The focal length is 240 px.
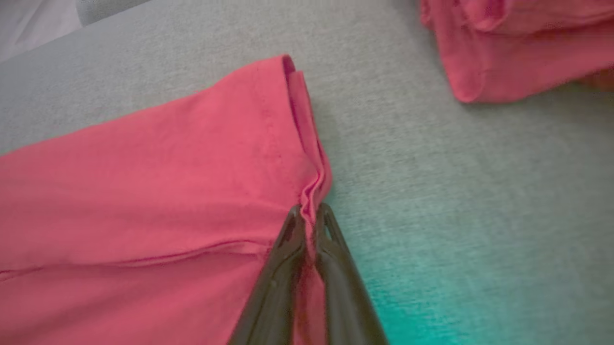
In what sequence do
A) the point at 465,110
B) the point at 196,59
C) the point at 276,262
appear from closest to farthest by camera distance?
the point at 276,262 < the point at 465,110 < the point at 196,59

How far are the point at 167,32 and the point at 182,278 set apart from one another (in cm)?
18.4

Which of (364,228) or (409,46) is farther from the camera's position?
(409,46)

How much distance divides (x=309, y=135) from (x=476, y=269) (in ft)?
0.282

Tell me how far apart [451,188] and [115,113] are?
0.191m

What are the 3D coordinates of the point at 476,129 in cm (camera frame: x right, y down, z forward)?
(7.9, -2.0, 11.1)

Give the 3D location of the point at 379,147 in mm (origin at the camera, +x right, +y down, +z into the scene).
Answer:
(34, -12, 113)

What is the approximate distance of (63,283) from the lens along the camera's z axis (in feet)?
0.321

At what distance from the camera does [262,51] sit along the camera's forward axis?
154 mm

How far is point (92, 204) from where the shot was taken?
10.8cm

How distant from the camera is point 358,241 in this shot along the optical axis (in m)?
0.096

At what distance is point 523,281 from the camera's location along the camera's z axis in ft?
0.272

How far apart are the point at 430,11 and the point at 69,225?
20.5 centimetres

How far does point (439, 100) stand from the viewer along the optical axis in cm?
12.0

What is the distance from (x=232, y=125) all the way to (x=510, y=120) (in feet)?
0.431

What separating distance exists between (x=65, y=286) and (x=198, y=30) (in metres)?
0.175

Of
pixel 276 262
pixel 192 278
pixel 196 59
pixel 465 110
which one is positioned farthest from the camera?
pixel 196 59

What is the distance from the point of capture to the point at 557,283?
8.1 cm

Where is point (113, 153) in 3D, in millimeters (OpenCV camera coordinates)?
(-99, -10, 121)

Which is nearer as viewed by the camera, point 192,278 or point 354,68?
point 192,278

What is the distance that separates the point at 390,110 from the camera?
0.121 m

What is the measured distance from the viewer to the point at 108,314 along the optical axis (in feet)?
0.301

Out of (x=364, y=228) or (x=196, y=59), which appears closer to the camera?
(x=364, y=228)
